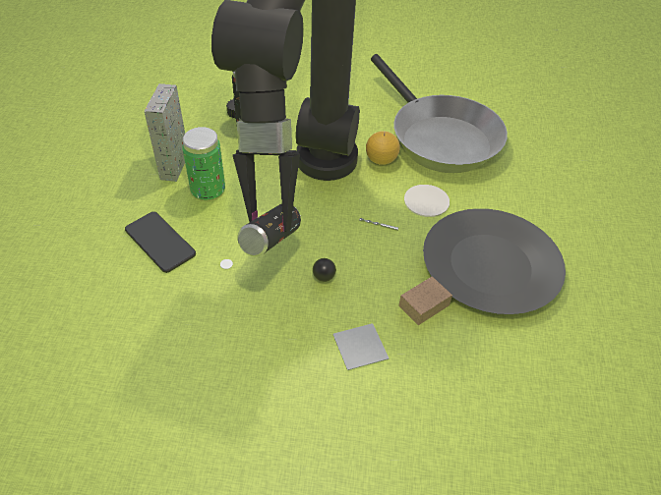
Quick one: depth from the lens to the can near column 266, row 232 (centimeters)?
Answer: The depth is 93.1 cm.
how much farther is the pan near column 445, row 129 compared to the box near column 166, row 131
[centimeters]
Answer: Just about 23.2 cm.
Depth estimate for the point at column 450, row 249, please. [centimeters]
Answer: I'd say 116.4 cm.
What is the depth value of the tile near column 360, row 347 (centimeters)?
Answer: Depth: 101.9 cm.
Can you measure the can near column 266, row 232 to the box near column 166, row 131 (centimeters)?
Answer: About 38.6 cm, straight-line.
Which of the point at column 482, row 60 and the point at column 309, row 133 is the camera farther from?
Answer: The point at column 482, row 60 lies farther out.
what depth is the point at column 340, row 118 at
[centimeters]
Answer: That's 120.6 cm.
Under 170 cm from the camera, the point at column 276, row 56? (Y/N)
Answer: Y
